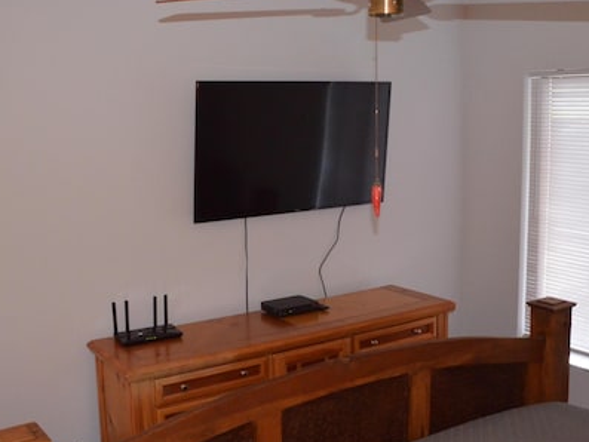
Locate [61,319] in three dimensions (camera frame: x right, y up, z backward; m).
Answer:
(-1.00, -0.42, -3.23)

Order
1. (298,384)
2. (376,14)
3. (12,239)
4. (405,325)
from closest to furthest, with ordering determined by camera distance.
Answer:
1. (376,14)
2. (298,384)
3. (12,239)
4. (405,325)

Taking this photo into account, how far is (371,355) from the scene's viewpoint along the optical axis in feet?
8.04

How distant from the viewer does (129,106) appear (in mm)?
3300

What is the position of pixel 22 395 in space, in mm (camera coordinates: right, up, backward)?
(-1137, -730, -3177)

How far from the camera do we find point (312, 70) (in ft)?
12.5

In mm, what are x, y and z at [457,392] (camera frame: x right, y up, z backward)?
(576, -604, -2645)

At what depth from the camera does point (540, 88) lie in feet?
13.4

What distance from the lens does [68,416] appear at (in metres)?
3.30

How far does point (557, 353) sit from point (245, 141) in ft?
5.33

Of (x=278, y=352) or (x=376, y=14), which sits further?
(x=278, y=352)

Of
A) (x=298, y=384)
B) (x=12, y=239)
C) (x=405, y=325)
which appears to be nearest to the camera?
(x=298, y=384)

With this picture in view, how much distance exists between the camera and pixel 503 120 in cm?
425

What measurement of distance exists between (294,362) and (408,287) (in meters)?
1.25

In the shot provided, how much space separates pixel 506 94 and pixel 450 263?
3.48 ft

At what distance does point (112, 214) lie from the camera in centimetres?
331

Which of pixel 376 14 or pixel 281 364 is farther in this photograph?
pixel 281 364

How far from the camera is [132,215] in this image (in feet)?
11.0

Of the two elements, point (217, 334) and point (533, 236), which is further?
point (533, 236)

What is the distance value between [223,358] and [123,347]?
43 cm

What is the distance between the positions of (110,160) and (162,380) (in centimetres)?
98

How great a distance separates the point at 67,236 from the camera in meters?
3.21

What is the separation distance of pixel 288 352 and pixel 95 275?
91 cm
